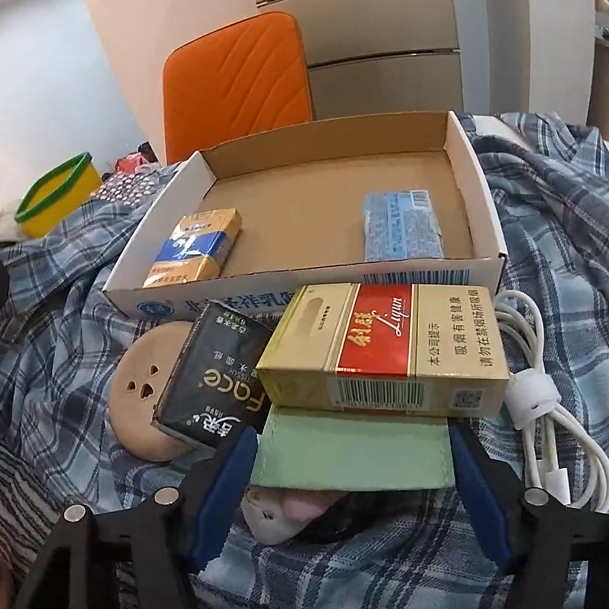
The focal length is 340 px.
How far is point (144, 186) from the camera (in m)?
0.350
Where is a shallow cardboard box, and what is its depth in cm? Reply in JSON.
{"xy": [296, 184], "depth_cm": 27.0}
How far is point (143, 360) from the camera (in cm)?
17.1
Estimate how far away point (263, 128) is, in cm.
51.6
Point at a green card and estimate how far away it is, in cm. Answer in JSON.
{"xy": [306, 448], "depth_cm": 11.7}
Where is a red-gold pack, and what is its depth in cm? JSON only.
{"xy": [405, 347], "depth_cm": 11.8}
